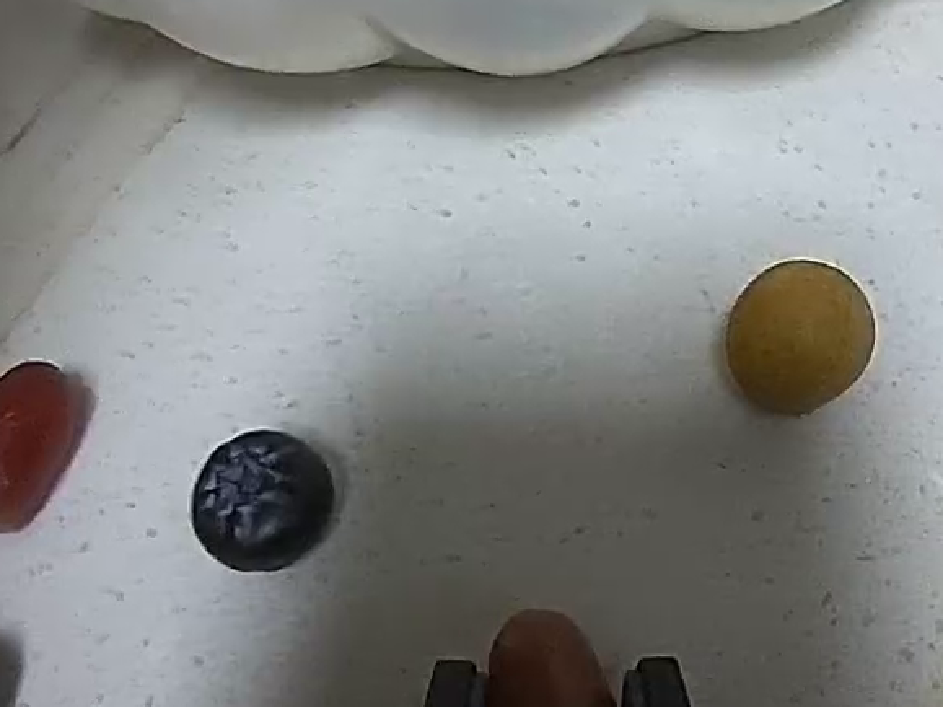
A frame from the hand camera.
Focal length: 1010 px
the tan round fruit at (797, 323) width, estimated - 24 mm
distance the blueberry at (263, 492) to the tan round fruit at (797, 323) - 81 mm
